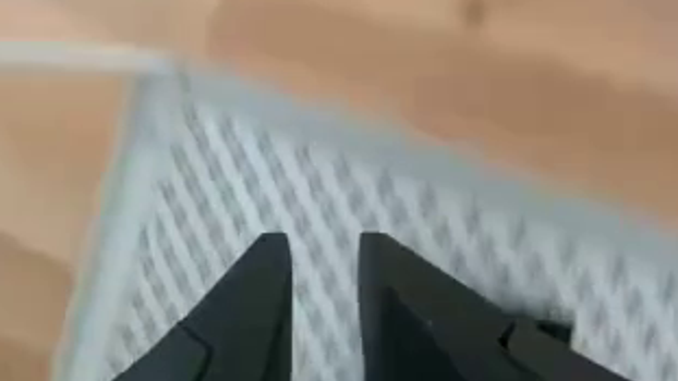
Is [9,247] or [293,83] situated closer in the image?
[293,83]

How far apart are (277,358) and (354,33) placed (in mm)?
191

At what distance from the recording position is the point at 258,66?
0.264 meters

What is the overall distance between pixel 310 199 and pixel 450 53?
72 millimetres

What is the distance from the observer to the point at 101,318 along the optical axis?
0.961 feet

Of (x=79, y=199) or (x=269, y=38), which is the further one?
(x=79, y=199)

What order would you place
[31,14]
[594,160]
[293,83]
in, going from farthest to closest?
1. [31,14]
2. [293,83]
3. [594,160]

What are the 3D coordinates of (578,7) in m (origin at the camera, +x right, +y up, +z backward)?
(0.077, 0.059, -0.233)

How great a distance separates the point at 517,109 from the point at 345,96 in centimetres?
5.9

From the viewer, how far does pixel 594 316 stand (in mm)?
244

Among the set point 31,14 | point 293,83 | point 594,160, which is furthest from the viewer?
point 31,14

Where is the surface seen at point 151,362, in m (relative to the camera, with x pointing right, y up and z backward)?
(-0.018, -0.016, -0.067)

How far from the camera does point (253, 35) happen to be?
263 mm

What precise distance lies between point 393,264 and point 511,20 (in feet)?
0.544

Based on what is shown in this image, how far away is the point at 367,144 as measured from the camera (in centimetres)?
25.6

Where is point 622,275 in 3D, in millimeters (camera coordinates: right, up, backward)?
(91, -27, -240)

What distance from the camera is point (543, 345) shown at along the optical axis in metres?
0.075

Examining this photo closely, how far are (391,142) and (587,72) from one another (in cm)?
6.8

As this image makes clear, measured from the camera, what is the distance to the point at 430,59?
0.247 m

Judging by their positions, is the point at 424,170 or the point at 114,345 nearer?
the point at 424,170

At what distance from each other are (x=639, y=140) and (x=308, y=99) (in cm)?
11.1

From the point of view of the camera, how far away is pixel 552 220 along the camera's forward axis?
24.3 centimetres

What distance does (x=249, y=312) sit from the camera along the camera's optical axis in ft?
0.257
